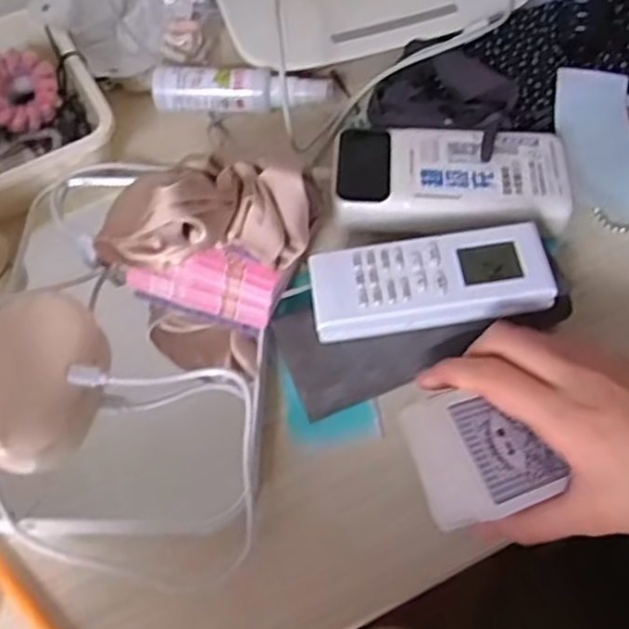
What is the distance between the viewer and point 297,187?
0.351m

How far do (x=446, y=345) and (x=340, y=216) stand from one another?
0.103 m

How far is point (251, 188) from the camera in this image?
357 mm

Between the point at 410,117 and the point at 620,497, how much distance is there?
26.4 centimetres

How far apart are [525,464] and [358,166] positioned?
0.668 feet

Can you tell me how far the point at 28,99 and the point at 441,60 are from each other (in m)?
0.283

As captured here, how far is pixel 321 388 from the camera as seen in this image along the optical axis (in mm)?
375

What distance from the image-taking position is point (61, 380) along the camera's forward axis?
0.368 meters

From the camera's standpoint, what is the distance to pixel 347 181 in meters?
0.426

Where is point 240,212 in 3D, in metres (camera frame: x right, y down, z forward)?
(-0.036, -0.050, 0.352)

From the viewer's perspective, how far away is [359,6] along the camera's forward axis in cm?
52.0

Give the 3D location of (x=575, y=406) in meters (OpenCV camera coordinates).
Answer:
(0.111, 0.039, 0.302)

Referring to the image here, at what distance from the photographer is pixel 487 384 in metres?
0.319

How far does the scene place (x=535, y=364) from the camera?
1.039 ft

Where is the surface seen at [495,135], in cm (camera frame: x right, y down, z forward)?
(11.1, -11.0, 43.4)

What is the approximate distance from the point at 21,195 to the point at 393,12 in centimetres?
28.8

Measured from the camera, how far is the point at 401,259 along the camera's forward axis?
1.227 ft

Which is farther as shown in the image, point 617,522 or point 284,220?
point 284,220

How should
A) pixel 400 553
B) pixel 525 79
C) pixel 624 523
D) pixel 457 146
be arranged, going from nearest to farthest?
1. pixel 624 523
2. pixel 400 553
3. pixel 457 146
4. pixel 525 79

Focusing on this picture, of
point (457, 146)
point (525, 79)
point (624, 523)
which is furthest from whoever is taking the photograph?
point (525, 79)

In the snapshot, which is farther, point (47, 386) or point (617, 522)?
point (47, 386)

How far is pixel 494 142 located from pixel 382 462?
0.668 ft

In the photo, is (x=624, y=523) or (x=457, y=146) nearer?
(x=624, y=523)
